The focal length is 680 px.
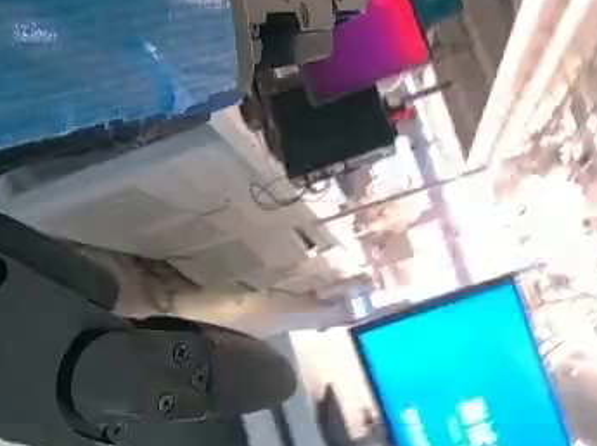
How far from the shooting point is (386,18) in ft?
5.814

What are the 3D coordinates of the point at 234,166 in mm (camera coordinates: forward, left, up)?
(1820, 173, 149)

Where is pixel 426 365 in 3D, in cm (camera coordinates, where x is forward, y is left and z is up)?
(133.7, -25.0, -28.1)

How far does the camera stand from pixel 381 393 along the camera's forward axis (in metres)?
1.342

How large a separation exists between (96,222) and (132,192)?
229 mm

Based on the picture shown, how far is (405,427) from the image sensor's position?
52.79 inches

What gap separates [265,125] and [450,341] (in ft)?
2.940

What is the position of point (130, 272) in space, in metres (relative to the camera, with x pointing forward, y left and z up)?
(2.332, 0.586, -0.172)

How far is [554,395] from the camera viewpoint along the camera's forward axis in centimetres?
133.6

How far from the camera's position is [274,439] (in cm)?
123.2

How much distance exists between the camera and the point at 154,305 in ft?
8.024

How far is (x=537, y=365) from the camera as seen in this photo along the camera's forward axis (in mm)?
1329

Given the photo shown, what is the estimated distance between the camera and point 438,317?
52.50 inches

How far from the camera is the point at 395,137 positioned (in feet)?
6.426
